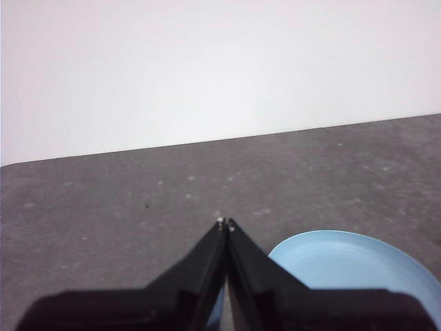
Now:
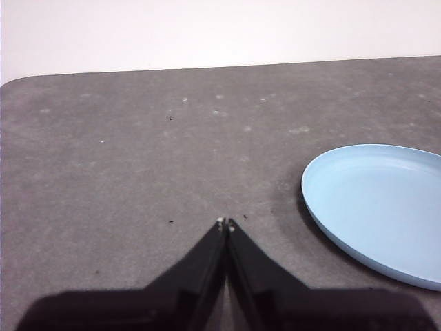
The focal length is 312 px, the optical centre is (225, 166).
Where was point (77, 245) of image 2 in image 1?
out of view
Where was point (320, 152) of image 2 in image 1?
[279, 236]
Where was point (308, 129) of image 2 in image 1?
[269, 210]
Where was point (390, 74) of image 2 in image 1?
[340, 145]
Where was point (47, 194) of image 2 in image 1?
hidden
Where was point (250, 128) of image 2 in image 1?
[219, 212]
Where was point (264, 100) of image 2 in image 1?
[231, 179]
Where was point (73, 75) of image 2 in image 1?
[54, 160]
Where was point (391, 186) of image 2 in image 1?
[337, 270]
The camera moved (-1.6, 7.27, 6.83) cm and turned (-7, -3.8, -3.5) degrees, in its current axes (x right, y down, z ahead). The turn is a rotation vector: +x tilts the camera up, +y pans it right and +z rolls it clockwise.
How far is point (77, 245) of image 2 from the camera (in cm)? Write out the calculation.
Match in image 1: out of view, so can't triangulate
Depth ≈ 28.5 cm
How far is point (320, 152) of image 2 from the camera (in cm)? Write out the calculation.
Match in image 1: (279, 236)
Lens distortion: small
Corrected for the turn = (279, 236) rotated by (7, 3.8, 3.5) degrees = (296, 201)
Parallax in y = 201 - 152 = 49 px
Pixels from centre = 201 - 166 = 35 px
Depth = (focal length × move down - pixels from centre × move ahead) / parallax = (312 × 7.27 - 35 × 6.83) / 49 = (2268.24 - 239.05) / 49 = 2029.19 / 49 = 41.4 cm
